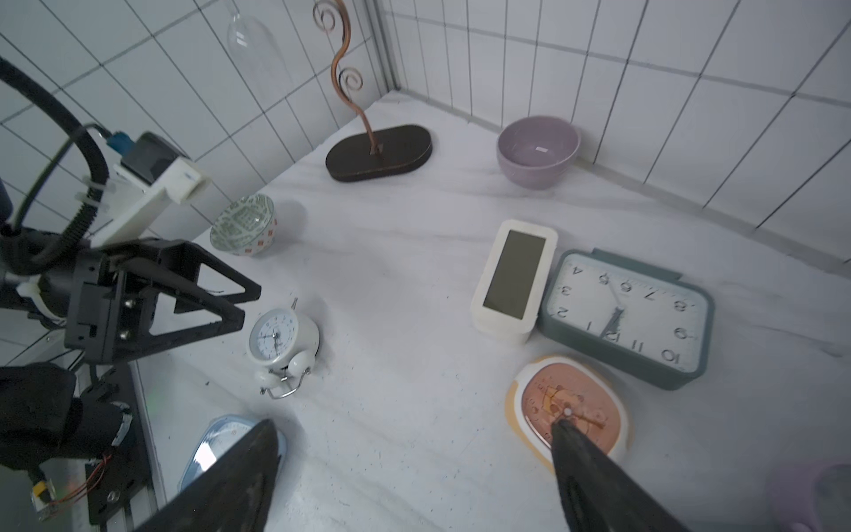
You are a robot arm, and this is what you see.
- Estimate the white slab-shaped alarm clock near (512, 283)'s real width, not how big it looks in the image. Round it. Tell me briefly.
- Somewhere near 3 inches.
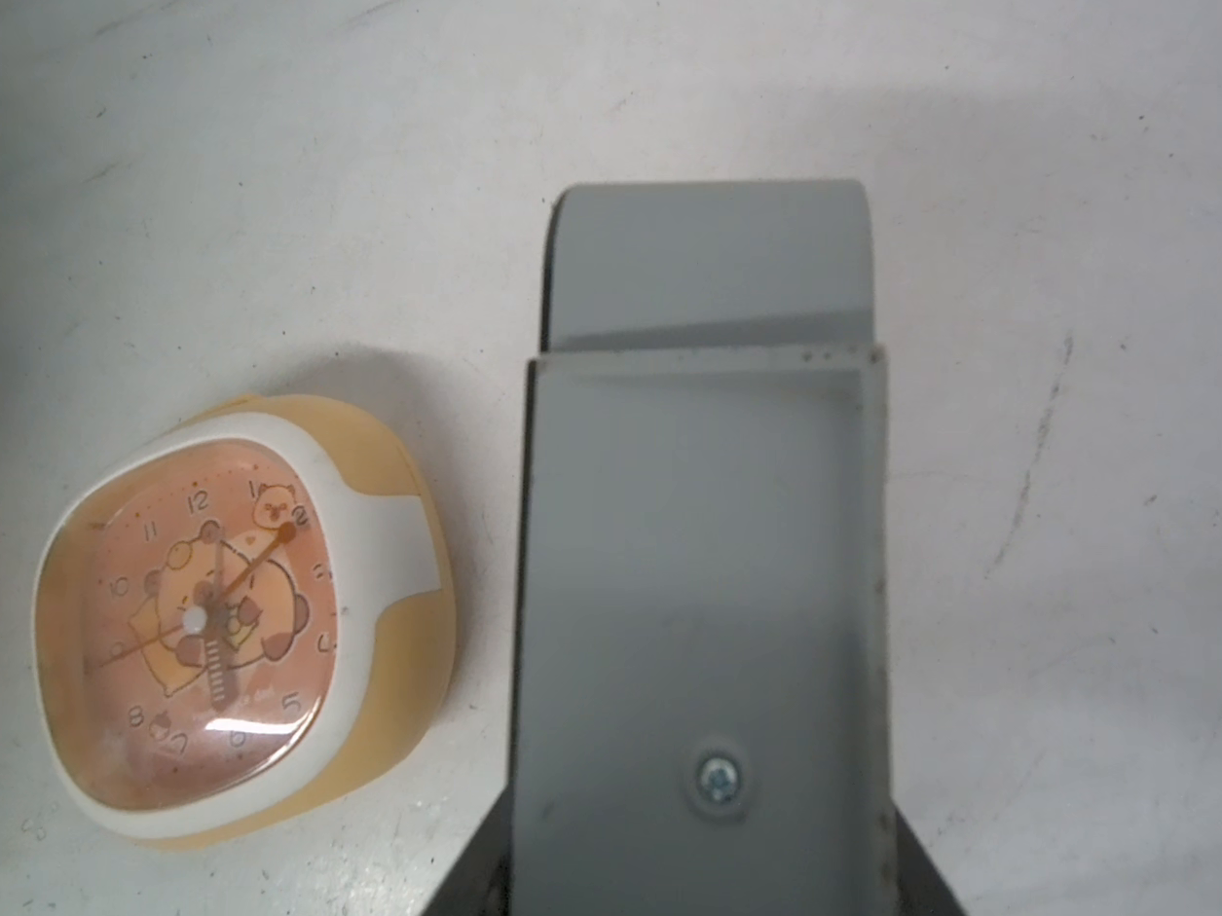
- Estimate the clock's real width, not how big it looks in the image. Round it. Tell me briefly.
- Somewhere near 4 inches.
